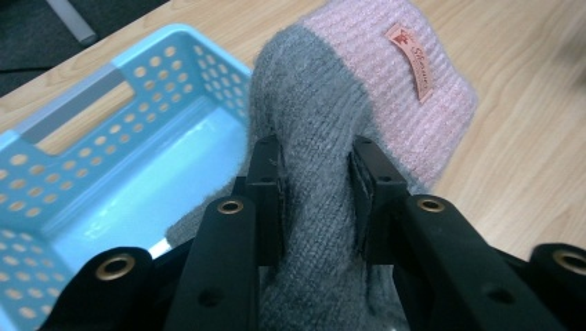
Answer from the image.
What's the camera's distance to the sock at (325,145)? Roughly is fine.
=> 0.10 m.
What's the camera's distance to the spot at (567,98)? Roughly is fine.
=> 0.33 m.
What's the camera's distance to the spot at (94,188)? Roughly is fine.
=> 0.27 m.
